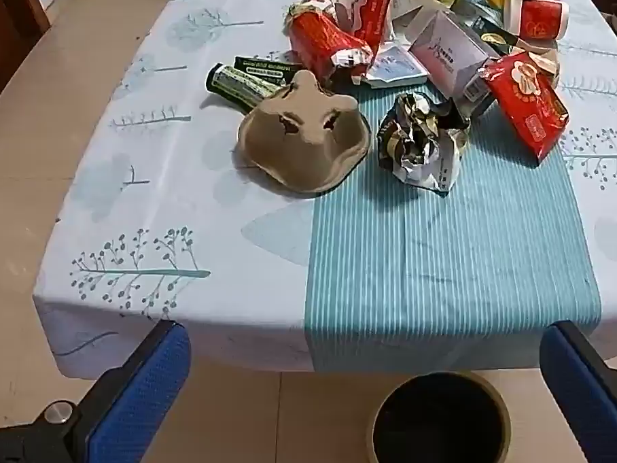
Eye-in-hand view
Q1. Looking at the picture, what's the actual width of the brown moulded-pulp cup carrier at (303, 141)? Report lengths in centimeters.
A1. roughly 9.3 cm

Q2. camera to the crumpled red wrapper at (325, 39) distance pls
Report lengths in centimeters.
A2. roughly 36.8 cm

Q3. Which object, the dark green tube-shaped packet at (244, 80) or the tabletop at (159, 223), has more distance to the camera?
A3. the dark green tube-shaped packet

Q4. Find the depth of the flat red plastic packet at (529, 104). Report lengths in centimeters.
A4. roughly 34.3 cm

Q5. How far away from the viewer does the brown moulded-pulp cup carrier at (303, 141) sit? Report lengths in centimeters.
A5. roughly 30.5 cm

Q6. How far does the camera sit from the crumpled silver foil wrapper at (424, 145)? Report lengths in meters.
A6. roughly 0.310 m

